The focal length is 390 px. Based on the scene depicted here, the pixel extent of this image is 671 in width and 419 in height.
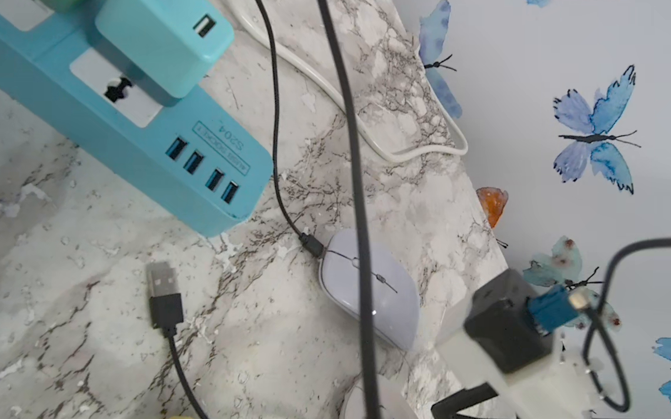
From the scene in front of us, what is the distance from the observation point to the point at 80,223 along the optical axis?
193 millimetres

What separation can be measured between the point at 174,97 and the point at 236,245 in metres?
0.09

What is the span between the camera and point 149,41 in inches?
6.73

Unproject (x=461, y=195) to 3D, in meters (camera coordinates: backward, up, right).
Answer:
(-0.478, 0.015, 0.159)

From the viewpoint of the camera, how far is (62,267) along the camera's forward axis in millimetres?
184

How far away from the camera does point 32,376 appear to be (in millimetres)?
168

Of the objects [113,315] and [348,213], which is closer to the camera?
[113,315]

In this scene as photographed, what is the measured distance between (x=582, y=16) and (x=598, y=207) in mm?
227

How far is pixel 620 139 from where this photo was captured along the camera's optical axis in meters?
0.45

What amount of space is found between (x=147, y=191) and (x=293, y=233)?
95mm

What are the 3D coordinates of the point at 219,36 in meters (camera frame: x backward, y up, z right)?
(-0.178, 0.070, -0.048)

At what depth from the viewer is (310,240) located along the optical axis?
275 mm

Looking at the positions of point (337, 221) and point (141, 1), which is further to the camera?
point (337, 221)

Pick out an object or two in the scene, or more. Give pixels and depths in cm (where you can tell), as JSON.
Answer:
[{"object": "teal charger", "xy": [164, 34], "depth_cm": 16.6}, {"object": "thin black cable", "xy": [276, 124]}, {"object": "power strip", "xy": [52, 57], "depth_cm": 17.5}, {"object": "free USB plug", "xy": [164, 295], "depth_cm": 20.4}, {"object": "lavender wireless mouse", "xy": [396, 307], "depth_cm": 31.4}]

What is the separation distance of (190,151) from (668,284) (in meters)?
0.60

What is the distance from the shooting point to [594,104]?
17.86 inches

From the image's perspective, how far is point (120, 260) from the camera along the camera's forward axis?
0.654ft

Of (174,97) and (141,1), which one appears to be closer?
(141,1)
